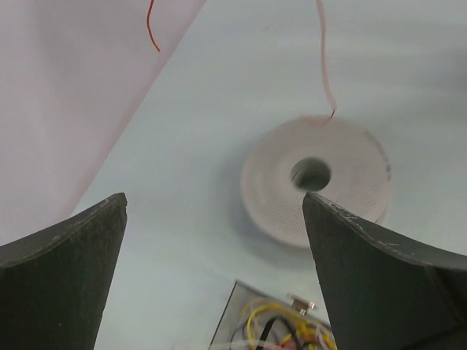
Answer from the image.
lateral gap from the jaws to the white round perforated spool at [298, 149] = 12.0 cm to the right.
the white round perforated spool ahead of fingertips along the gripper's axis = 21.9 cm.
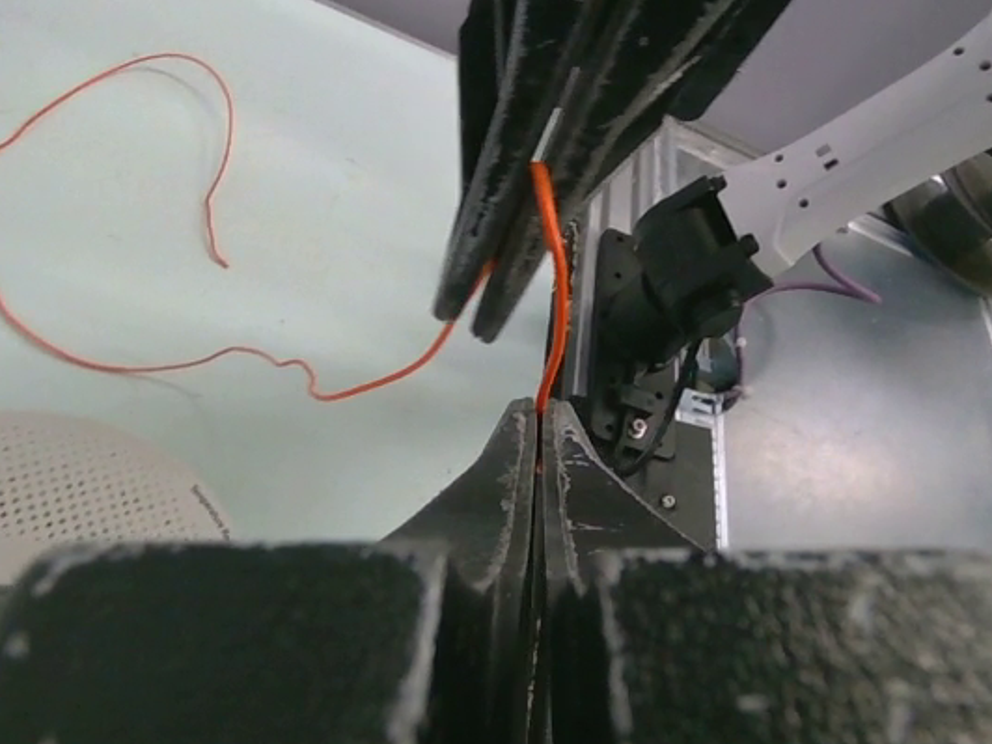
lateral gap from the jaws to the white round perforated spool at [34, 482] = 21.5 cm to the left.
the white round perforated spool at [34, 482] ahead of fingertips along the gripper's axis = 6.3 cm.
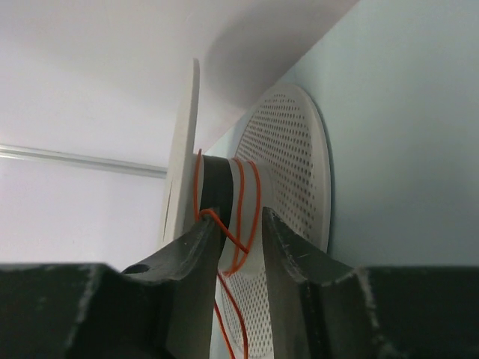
lateral gap from the jaws to the white round perforated spool at [283, 137] = 2.8 cm to the right.
the white round perforated spool at [283, 137] ahead of fingertips along the gripper's axis = 6.5 cm.
